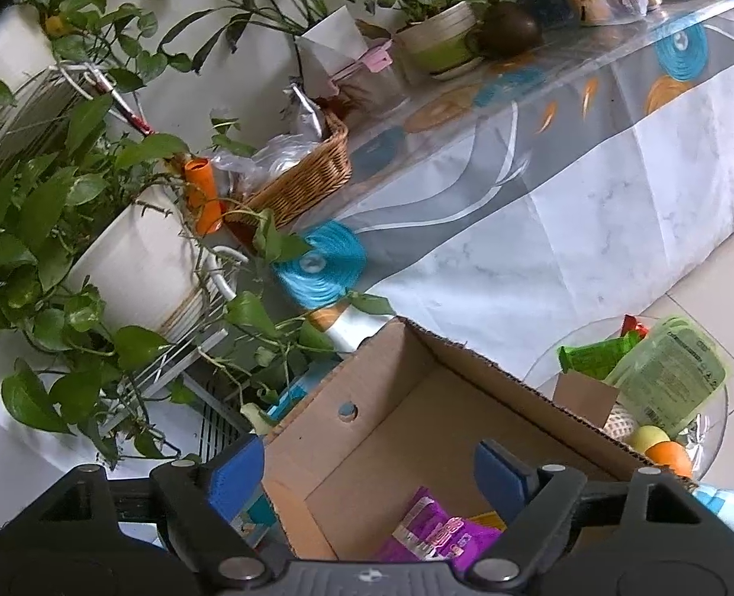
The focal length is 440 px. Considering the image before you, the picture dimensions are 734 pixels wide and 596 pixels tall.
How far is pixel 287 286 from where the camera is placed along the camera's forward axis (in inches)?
19.62

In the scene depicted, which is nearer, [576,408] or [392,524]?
[392,524]

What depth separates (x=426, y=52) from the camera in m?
0.621

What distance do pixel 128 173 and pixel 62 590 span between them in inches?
19.16

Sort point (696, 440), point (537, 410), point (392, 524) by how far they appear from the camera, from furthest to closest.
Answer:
point (696, 440)
point (392, 524)
point (537, 410)

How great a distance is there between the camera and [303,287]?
506 mm

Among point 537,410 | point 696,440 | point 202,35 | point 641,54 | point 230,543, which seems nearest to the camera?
point 230,543

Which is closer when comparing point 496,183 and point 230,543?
point 230,543

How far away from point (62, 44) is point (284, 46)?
0.381 metres

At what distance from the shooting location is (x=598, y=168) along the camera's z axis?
1.602 ft

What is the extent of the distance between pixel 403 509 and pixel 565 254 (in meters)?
0.398

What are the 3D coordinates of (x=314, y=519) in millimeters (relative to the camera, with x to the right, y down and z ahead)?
(-48, 198, 359)

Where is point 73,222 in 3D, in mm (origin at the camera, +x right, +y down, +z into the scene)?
(-307, -84, 385)

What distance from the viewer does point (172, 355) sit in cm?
46.1

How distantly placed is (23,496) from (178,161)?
511 millimetres

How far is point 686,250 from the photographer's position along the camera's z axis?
0.574 m

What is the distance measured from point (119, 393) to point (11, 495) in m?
0.280

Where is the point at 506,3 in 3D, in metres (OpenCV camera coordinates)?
(0.211, -0.457, 0.543)

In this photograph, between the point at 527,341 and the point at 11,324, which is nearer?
the point at 11,324

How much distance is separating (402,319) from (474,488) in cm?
15.9

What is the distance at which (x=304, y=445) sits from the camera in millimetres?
374

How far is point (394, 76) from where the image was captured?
0.628 meters

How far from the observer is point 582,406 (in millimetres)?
442
